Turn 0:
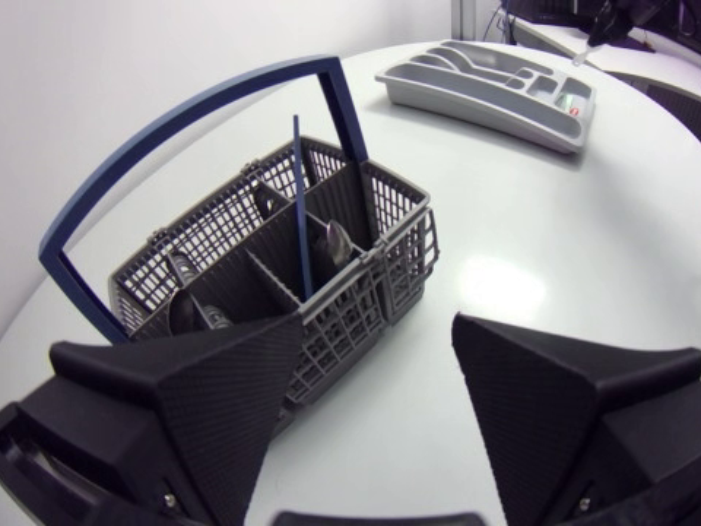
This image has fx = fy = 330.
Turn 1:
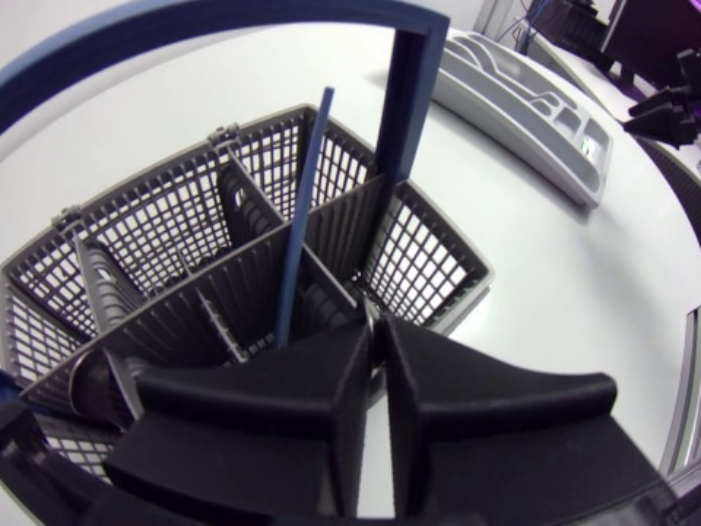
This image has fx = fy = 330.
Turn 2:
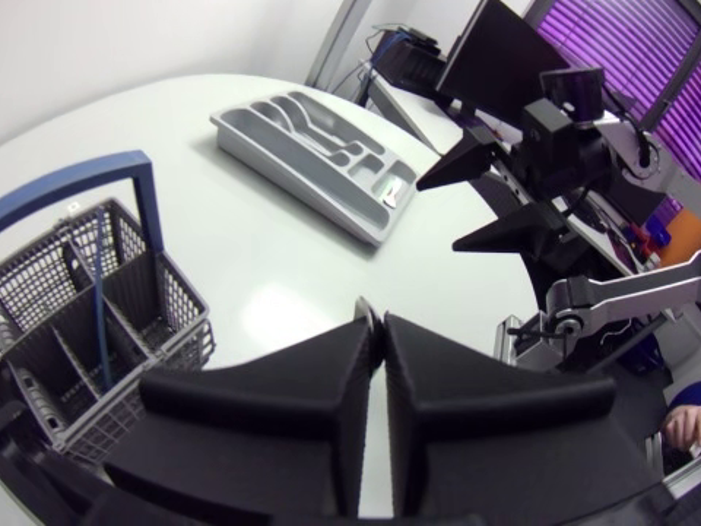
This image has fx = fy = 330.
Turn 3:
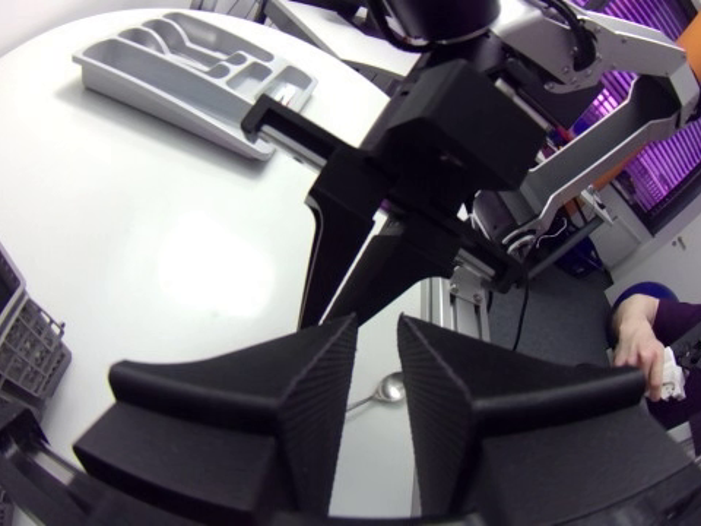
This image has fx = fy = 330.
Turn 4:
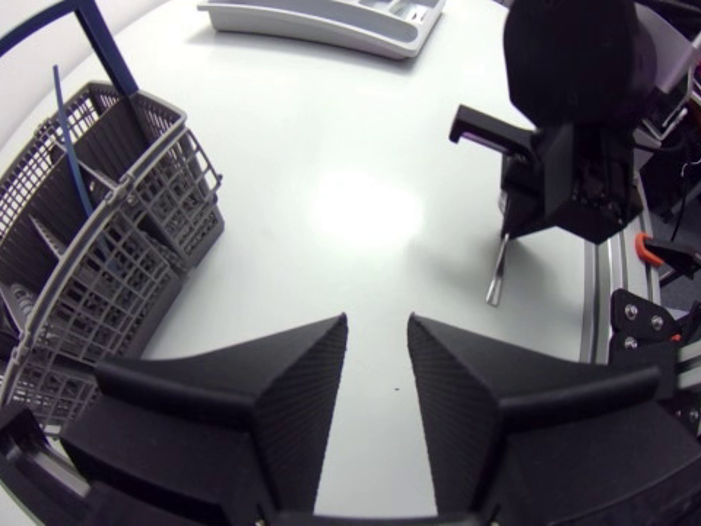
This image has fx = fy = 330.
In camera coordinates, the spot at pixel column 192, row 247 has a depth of 23 centimeters.
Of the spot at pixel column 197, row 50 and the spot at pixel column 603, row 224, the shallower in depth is the spot at pixel column 603, row 224.
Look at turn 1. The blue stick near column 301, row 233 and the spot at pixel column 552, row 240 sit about 31 centimeters from each other.
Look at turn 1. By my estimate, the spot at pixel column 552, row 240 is 32 centimeters from the camera.
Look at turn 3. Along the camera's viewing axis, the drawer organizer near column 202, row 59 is 47 centimeters out.
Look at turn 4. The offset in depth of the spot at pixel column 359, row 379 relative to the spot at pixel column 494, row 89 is -15 centimeters.
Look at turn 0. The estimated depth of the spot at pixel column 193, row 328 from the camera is 20 centimeters.
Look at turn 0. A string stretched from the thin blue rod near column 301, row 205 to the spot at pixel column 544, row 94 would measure 54 centimeters.
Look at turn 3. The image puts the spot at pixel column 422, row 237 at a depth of 15 centimeters.
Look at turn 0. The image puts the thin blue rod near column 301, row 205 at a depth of 23 centimeters.
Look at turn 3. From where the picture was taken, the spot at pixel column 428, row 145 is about 11 centimeters away.
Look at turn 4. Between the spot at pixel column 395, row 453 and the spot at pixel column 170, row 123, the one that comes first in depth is the spot at pixel column 170, row 123.
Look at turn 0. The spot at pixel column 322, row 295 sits 18 centimeters from the camera.
